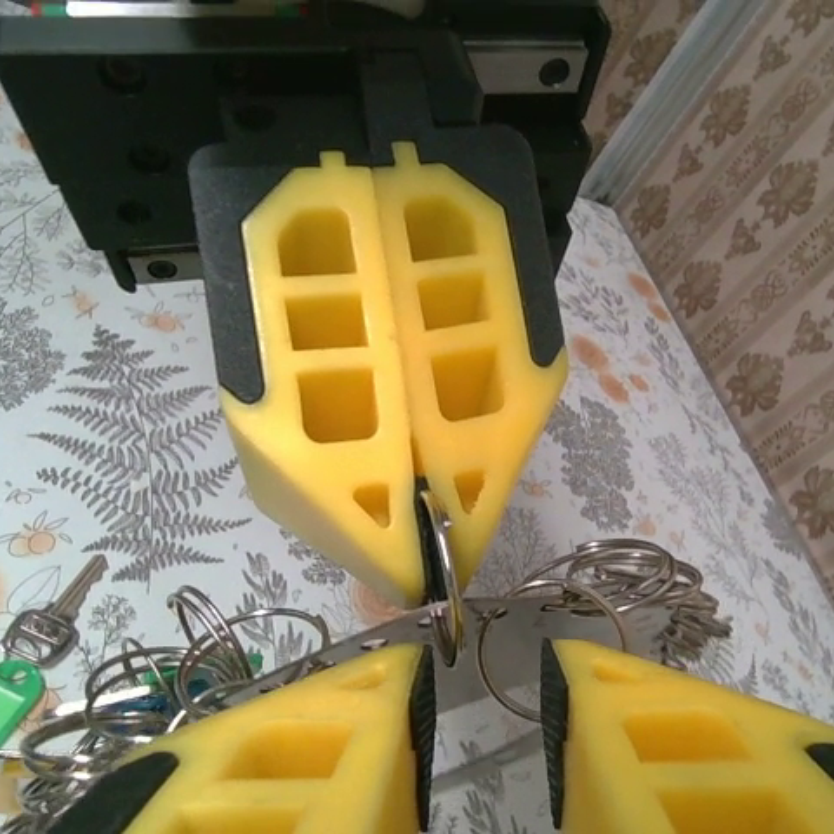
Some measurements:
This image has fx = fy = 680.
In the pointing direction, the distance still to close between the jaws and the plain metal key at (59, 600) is 0.16 m.
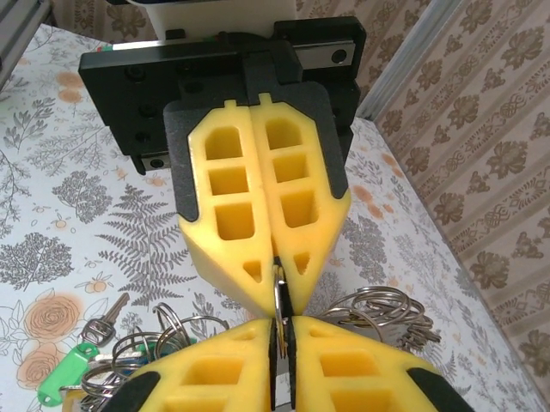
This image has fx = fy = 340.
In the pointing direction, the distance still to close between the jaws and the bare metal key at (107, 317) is 0.16 m.
